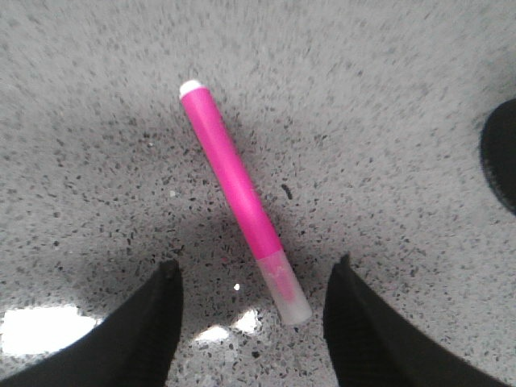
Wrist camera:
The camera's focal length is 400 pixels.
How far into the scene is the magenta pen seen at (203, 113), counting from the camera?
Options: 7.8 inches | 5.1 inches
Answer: 7.8 inches
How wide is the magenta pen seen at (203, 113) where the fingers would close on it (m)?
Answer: 0.014 meters
